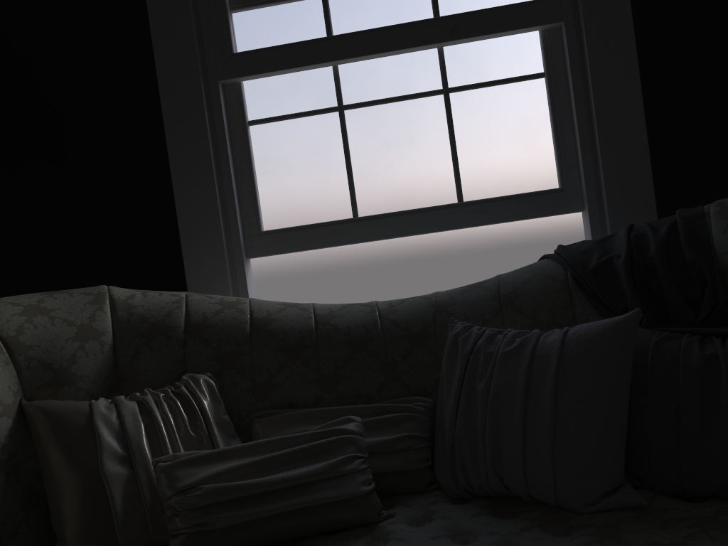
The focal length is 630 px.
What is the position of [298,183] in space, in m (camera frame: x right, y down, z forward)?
(-0.27, -0.42, 2.60)

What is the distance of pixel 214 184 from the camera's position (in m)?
2.52

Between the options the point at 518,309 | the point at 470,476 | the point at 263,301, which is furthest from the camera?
the point at 263,301

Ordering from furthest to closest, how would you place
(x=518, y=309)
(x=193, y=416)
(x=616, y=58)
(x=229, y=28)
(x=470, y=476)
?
(x=229, y=28), (x=616, y=58), (x=518, y=309), (x=193, y=416), (x=470, y=476)

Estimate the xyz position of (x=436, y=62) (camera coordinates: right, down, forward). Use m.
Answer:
(0.29, -0.89, 2.52)

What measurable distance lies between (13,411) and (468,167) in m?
1.79

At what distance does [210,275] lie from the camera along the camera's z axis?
99.8 inches

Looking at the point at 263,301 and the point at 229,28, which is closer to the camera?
the point at 263,301

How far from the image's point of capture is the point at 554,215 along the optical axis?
247 cm

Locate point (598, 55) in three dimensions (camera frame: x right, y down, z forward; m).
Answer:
(0.88, -0.86, 2.35)

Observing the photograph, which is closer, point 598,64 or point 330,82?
point 598,64

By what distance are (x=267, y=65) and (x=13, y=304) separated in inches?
51.9

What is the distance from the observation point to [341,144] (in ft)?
8.44

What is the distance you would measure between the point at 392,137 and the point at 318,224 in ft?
1.52

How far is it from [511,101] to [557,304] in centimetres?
101

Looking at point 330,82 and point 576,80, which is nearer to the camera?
point 576,80

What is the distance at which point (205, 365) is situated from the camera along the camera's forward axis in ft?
6.38

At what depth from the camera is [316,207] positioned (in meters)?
2.59

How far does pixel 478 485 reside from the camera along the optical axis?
1569 mm

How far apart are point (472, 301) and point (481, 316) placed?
70mm

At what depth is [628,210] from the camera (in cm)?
236

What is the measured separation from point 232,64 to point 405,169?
32.0 inches

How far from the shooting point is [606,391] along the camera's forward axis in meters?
1.48
